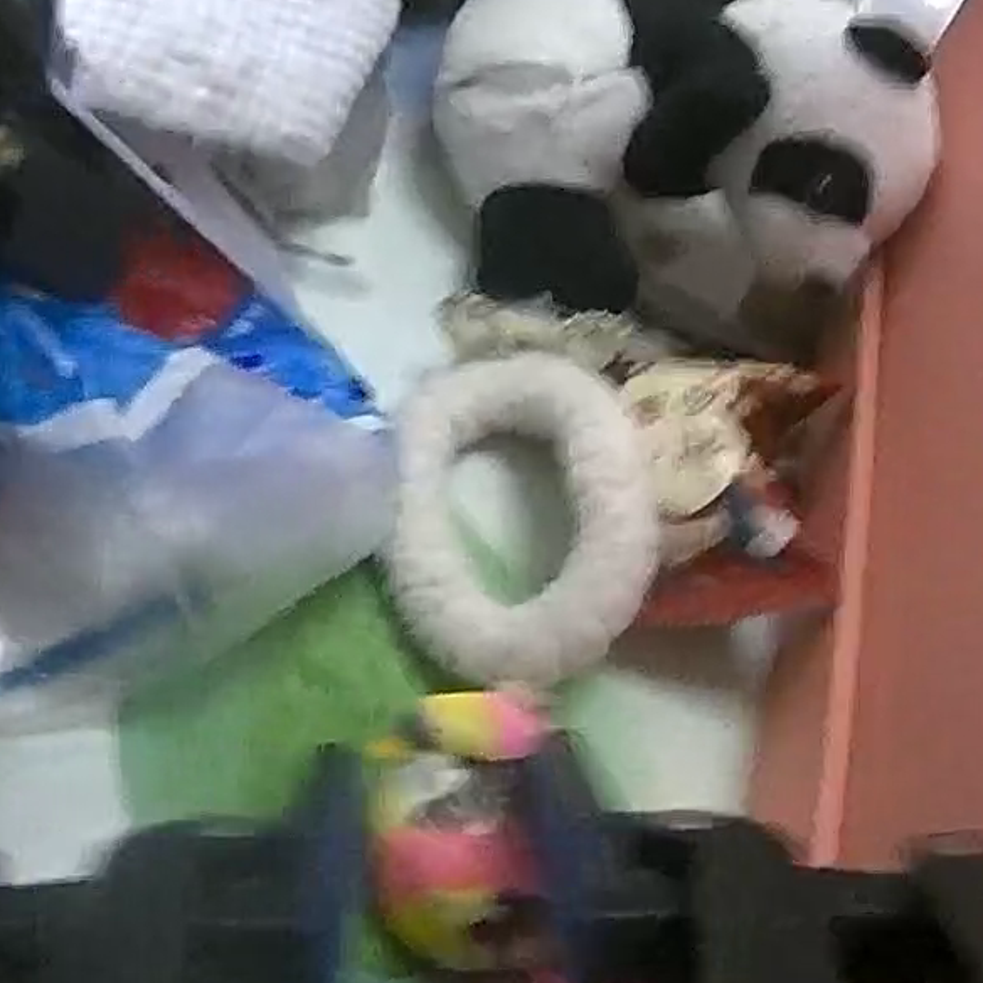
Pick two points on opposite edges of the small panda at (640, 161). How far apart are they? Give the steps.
Actual size ≈ 10.2 cm
Edge pixels: (447, 153), (930, 175)
Size in the image = √((930 − 447)² + (175 − 153)²) = 484 px
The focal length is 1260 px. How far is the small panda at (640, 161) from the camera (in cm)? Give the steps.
Depth = focal length × actual size / size in the image = 1260 × 10.2 / 484 = 26.6 cm
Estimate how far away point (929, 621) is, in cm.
17.5
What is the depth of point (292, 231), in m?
0.26
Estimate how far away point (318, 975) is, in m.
0.09
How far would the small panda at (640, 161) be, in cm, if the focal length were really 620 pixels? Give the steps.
Depth = focal length × actual size / size in the image = 620 × 10.2 / 484 = 13.1 cm
